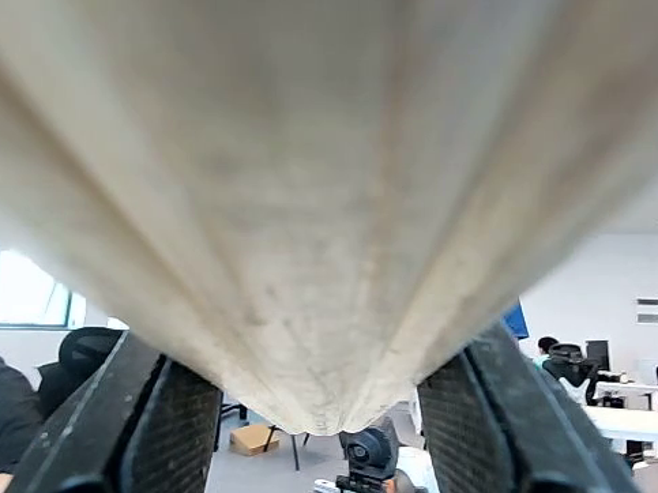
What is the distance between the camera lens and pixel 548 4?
36 millimetres

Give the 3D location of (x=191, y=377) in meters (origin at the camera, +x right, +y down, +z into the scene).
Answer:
(-0.023, 0.022, 0.068)

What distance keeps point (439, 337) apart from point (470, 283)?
13mm

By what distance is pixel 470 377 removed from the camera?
0.06 m

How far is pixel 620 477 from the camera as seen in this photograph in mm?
50

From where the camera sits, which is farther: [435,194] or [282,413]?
[282,413]

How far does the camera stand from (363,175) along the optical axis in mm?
42

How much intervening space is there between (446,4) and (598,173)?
0.083 ft

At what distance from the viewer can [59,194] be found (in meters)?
0.04

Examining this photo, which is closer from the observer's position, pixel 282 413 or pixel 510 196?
pixel 510 196

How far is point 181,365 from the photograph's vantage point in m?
0.07

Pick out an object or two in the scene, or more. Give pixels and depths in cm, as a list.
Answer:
- spare leg (294, 158): 3.9 cm

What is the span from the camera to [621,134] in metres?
0.04

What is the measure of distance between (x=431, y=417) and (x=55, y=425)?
6.3 cm

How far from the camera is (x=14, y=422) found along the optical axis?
2.607ft

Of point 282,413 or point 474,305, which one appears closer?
point 474,305

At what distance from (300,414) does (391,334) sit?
3.7cm

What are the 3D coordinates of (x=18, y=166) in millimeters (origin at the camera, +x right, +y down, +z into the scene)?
(-30, -8, 39)
